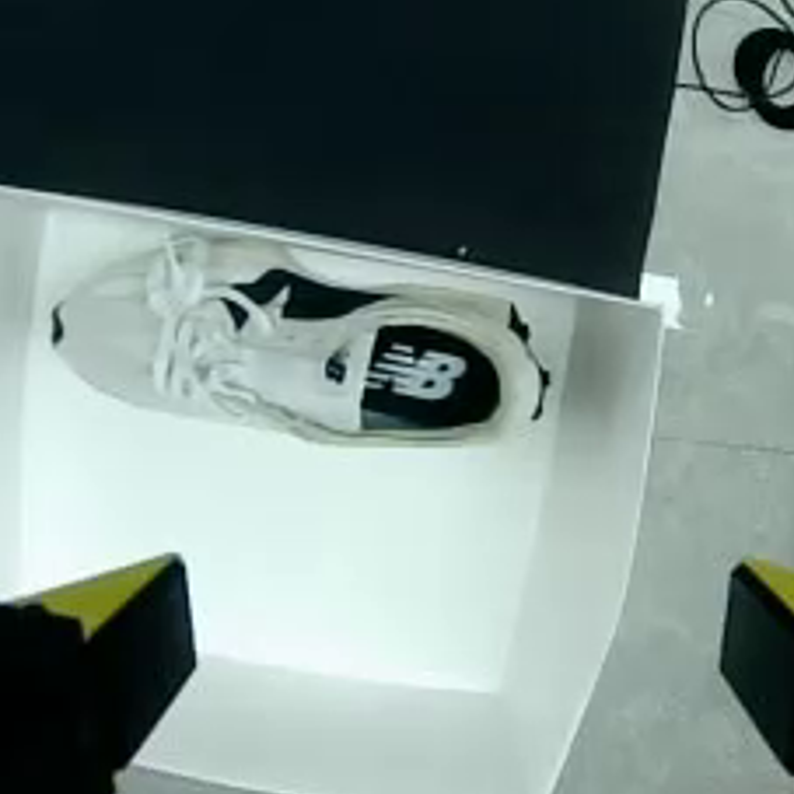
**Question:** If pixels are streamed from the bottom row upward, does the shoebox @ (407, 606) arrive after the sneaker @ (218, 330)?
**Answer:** no

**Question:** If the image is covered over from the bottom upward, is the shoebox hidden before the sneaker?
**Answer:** yes

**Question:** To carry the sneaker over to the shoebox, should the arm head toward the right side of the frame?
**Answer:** yes

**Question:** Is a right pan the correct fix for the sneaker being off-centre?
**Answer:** no

